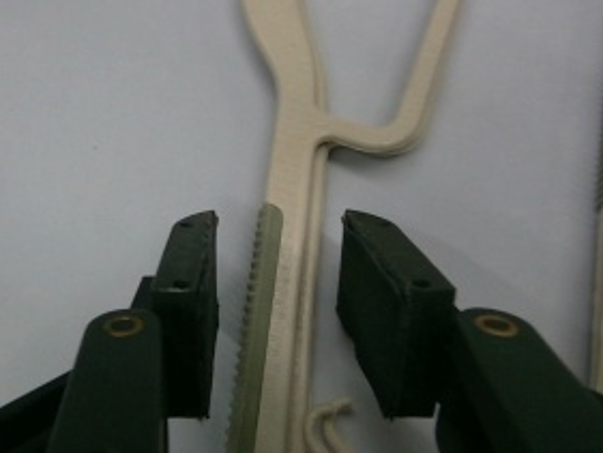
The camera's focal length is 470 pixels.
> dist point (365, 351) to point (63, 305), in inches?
2.8 in
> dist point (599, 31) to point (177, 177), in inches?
5.0 in
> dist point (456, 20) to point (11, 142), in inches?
5.2 in
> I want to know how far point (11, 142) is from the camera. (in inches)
4.8 in
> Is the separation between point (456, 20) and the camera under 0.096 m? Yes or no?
no
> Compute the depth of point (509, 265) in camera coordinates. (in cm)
11.6 cm
